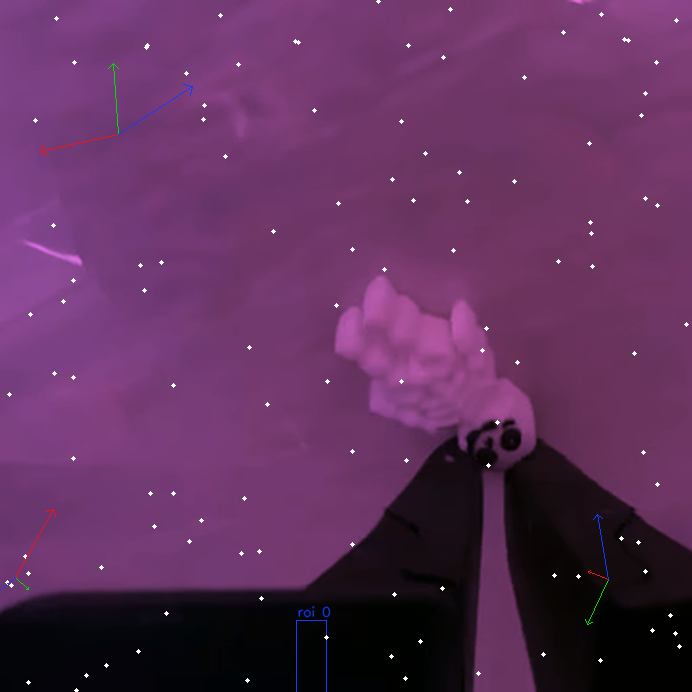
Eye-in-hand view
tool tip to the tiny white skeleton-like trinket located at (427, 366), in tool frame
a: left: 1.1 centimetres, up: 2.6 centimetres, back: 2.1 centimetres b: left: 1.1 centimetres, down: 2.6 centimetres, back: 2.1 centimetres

a

